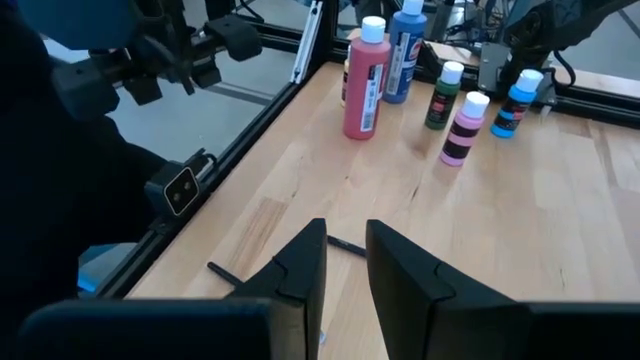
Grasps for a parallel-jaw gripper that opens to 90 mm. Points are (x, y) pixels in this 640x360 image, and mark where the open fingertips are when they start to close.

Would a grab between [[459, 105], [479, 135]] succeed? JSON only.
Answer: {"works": true}

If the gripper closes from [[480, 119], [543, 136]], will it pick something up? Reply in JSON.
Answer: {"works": false, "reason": "finger_hits_object"}

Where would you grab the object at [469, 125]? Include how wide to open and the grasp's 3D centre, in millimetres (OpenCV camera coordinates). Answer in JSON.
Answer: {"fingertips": [[446, 113], [490, 127]], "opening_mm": 55, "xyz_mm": [189, -72, 408]}

